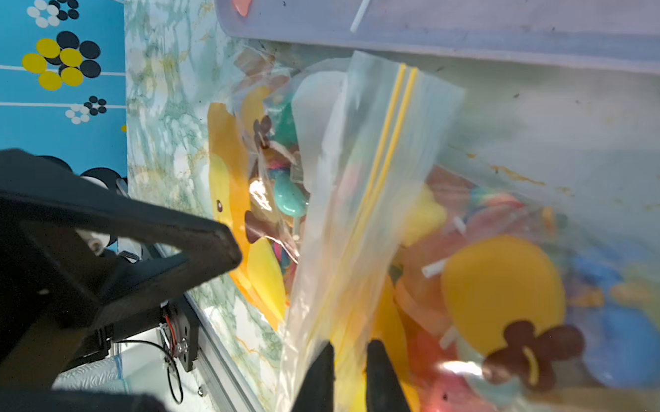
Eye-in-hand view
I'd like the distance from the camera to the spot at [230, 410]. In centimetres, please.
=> 34.1
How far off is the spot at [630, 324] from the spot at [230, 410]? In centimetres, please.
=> 35.0
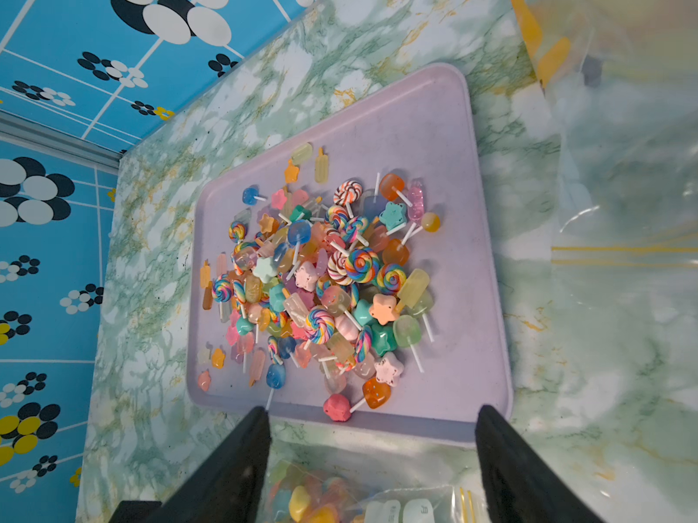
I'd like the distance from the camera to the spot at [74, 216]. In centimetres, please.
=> 66.5
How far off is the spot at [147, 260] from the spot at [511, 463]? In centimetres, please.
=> 58.7
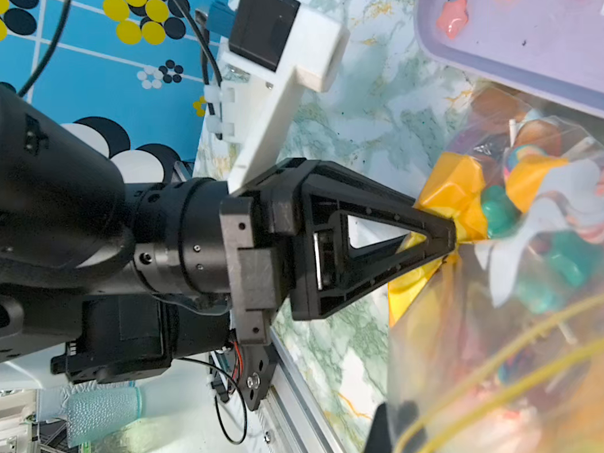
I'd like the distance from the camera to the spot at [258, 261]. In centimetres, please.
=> 17.3
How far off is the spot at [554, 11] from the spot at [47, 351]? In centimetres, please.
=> 42.0
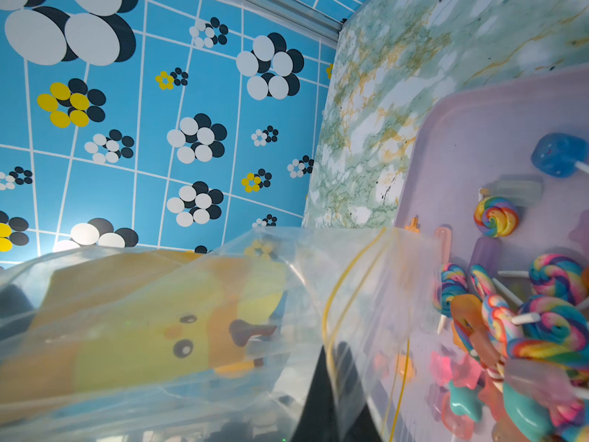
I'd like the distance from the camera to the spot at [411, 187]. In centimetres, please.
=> 22.5
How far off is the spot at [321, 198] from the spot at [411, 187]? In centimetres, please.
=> 26.4
